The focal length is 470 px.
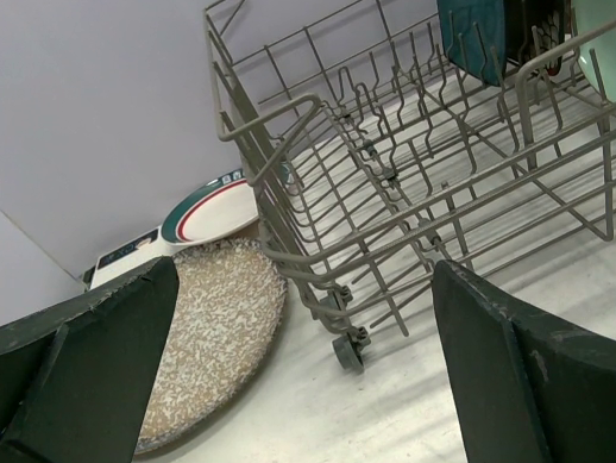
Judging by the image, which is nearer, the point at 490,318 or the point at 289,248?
the point at 490,318

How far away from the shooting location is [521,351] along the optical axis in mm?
83

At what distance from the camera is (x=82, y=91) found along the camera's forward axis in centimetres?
62.4

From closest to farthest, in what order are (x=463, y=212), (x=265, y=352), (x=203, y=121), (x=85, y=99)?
1. (x=463, y=212)
2. (x=265, y=352)
3. (x=85, y=99)
4. (x=203, y=121)

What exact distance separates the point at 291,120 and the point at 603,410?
690 mm

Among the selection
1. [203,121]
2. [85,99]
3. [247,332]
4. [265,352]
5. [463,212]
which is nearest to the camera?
[463,212]

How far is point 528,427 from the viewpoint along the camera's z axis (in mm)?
79

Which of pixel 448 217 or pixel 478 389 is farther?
pixel 448 217

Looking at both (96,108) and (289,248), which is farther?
(96,108)

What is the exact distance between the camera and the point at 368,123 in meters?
0.684

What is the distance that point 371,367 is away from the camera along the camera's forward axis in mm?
400

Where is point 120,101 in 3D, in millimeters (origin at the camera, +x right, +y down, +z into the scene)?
(-259, -180, 645)

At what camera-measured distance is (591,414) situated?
0.060 m

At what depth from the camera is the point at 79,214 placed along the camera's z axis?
28.38 inches

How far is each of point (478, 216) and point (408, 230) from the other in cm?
7.4

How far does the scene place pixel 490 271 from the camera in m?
0.411

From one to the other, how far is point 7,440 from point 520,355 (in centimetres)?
8.5

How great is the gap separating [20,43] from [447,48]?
0.567m

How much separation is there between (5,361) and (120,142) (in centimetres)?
66.1

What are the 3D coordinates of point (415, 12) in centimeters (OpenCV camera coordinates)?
(15.7, -31.9, 66.3)

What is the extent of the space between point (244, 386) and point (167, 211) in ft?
1.312

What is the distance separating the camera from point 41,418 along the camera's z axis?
0.081m

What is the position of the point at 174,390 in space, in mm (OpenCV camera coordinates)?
(-132, 158, 469)
